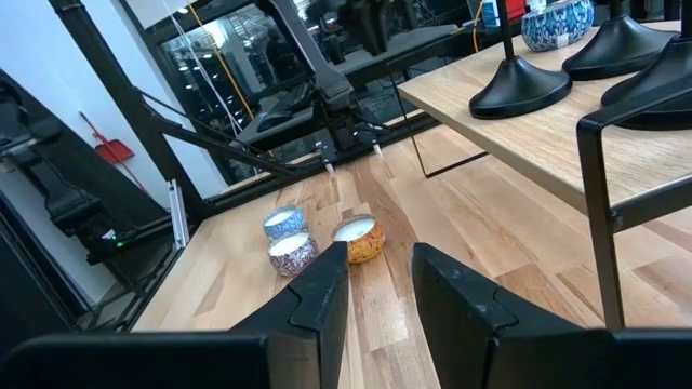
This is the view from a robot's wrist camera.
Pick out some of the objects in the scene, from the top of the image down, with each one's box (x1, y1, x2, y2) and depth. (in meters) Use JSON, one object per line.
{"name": "blue patterned candle tin", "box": [521, 0, 595, 52], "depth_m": 0.329}
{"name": "black metal stand", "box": [562, 0, 677, 81], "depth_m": 0.230}
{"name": "black metal stand", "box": [469, 0, 572, 119], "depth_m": 0.237}
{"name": "wooden shelf", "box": [399, 28, 692, 212], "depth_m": 0.187}
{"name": "black metal stand", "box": [577, 78, 692, 330], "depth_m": 0.129}
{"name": "blue patterned candle tin", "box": [263, 205, 304, 241], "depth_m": 0.521}
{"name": "orange patterned candle tin", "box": [332, 214, 385, 264], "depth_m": 0.400}
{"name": "purple patterned candle tin", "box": [268, 231, 318, 276], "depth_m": 0.430}

